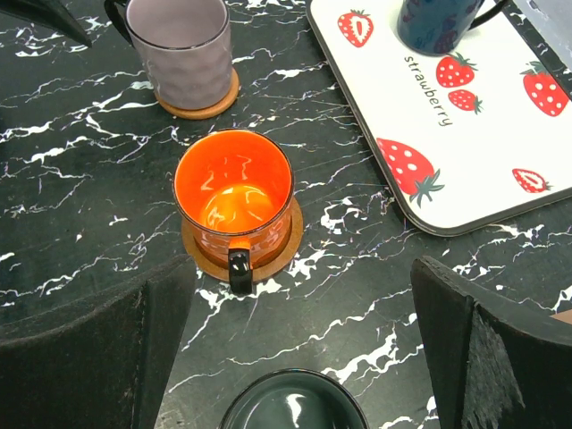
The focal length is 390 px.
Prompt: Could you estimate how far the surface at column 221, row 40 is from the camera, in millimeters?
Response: 351 millimeters

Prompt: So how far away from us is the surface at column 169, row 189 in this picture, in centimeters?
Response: 38 centimeters

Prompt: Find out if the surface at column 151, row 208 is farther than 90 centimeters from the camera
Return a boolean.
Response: False

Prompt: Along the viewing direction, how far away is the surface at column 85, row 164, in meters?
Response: 0.39 meters

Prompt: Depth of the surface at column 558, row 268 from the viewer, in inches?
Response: 14 inches

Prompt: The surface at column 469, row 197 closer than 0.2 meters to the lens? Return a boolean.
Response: False

